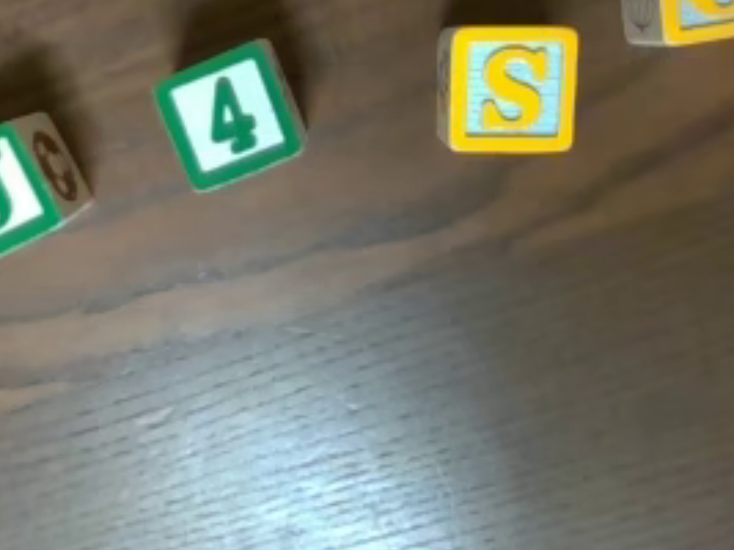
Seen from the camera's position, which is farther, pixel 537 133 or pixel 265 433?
pixel 265 433

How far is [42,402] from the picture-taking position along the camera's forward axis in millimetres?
269

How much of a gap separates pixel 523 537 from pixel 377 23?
0.162 metres

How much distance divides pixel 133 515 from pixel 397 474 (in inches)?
3.33

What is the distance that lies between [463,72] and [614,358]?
0.103m

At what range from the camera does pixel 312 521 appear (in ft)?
0.925

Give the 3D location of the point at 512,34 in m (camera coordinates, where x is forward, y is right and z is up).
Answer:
(0.216, 0.034, 0.057)

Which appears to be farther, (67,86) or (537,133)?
(67,86)

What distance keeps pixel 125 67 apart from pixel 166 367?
90mm

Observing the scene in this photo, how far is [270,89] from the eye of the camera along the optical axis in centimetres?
21.7

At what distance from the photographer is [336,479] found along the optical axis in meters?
0.279

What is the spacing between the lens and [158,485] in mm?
277

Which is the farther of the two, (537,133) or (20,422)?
(20,422)

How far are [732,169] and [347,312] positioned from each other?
11.4cm

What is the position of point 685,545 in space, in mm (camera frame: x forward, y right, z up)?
(288, 97, -83)

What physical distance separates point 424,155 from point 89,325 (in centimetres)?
11.1

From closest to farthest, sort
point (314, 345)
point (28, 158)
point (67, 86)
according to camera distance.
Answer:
1. point (28, 158)
2. point (67, 86)
3. point (314, 345)

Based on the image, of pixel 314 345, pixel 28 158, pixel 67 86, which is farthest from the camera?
pixel 314 345

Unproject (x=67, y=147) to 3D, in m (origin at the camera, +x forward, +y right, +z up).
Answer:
(0.247, -0.086, 0.037)

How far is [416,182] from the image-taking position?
0.836ft

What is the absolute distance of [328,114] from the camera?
0.249m

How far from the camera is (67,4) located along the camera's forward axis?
0.238m

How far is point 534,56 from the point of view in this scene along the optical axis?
21.7 cm
